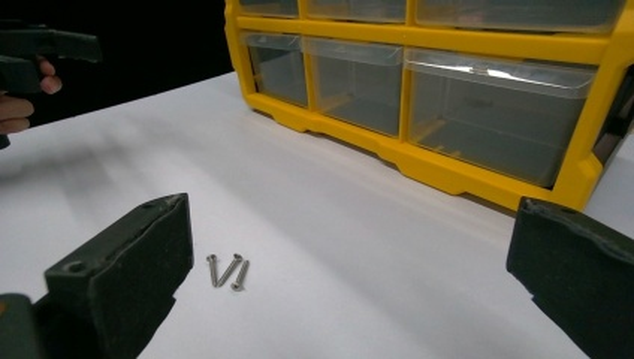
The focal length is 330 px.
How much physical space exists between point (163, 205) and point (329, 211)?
0.18 meters

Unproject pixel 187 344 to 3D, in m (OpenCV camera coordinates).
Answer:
(-0.070, 0.090, 0.175)

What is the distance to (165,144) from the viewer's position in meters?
0.40

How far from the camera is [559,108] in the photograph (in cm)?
18.9

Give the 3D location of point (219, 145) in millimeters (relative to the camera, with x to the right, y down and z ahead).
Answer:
(-114, -39, 380)

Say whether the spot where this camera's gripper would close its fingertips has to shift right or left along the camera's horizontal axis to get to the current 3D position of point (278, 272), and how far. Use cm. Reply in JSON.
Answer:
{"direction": "left", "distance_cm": 3.3}

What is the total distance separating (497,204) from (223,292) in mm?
205

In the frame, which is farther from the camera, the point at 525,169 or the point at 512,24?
the point at 525,169

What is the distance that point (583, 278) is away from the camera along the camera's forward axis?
68 mm

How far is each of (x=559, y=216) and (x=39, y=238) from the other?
345 mm

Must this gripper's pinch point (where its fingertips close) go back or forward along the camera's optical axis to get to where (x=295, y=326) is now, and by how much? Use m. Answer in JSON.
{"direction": "forward", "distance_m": 0.066}

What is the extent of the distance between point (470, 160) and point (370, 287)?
0.13m

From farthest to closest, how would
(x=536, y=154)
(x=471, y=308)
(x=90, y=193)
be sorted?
(x=90, y=193) → (x=536, y=154) → (x=471, y=308)

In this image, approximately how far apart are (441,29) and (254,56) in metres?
0.26

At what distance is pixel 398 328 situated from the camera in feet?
0.56

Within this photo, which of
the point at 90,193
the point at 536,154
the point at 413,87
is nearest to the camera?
the point at 536,154

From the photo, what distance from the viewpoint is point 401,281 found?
0.639ft

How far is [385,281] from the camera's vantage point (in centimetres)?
19.6

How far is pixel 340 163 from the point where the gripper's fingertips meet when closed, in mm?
206

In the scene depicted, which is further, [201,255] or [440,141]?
[440,141]

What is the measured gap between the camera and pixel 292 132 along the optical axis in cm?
39.0

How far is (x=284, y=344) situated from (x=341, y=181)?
15.2cm

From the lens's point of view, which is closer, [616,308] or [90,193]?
[616,308]

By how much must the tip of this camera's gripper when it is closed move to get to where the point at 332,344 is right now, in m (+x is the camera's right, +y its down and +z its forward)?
(-0.001, 0.079, 0.055)

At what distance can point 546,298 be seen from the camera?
0.08m

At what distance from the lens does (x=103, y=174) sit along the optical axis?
348 mm

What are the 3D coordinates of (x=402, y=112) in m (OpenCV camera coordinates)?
(0.072, -0.056, 0.272)
